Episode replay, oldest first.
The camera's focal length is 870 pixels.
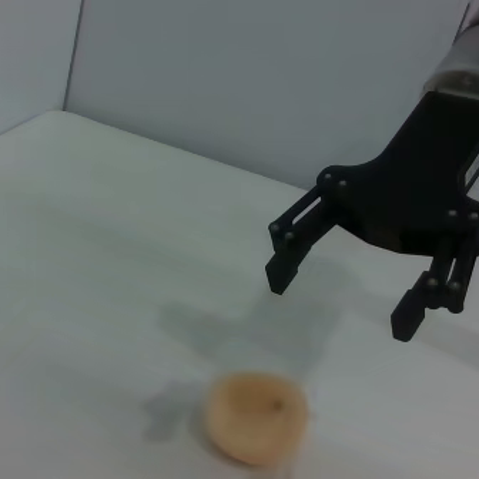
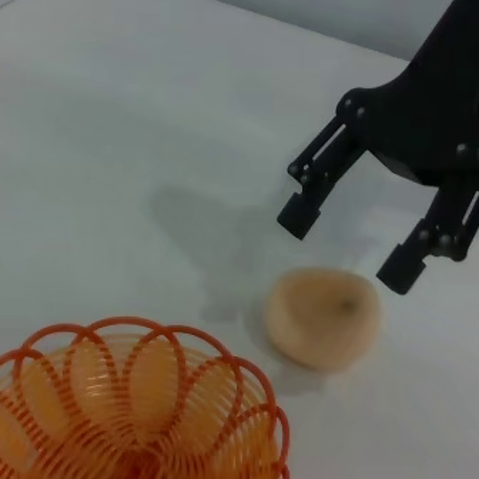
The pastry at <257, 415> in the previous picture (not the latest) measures 6.5 cm across.
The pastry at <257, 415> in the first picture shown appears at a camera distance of 54.8 cm.
